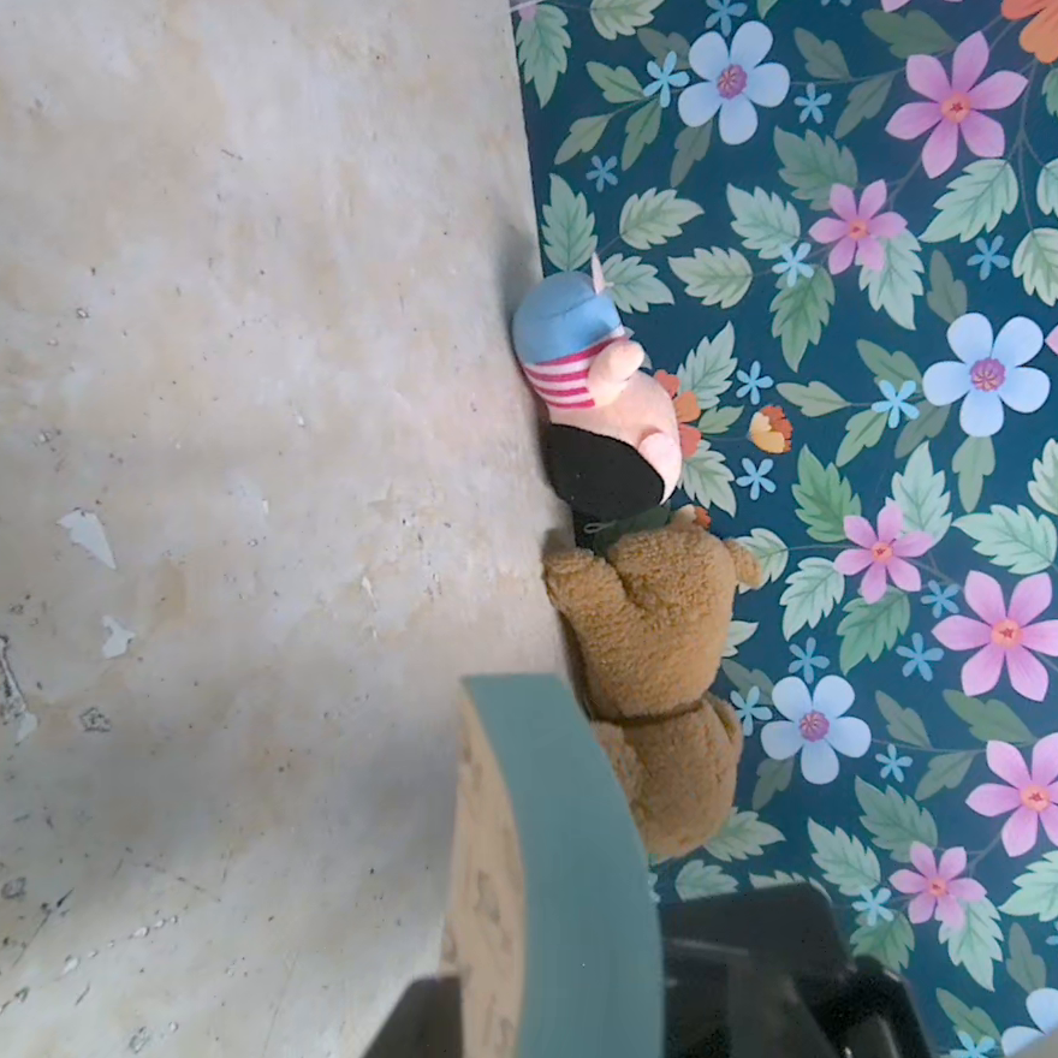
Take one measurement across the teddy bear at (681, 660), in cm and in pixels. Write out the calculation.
True size ≈ 22.1 cm
Edge pixels: (639, 531), (730, 811)
Size in the image = √((730 - 639)² + (811 - 531)²) = 294 px
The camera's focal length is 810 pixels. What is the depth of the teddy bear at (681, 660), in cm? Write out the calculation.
Distance = focal length · true size / size in the image = 810 · 22.1 / 294 = 60.9 cm
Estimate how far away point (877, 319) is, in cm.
65.1
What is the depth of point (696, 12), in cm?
65.9
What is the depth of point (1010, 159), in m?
0.612
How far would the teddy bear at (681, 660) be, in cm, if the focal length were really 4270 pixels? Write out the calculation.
Distance = focal length · true size / size in the image = 4270 · 22.1 / 294 = 321.0 cm
